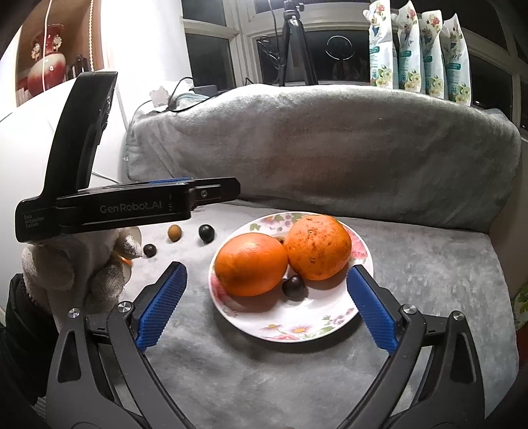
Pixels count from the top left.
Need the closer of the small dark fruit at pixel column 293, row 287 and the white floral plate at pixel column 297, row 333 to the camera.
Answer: The white floral plate
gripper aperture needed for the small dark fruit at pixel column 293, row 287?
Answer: Roughly 2.4 cm
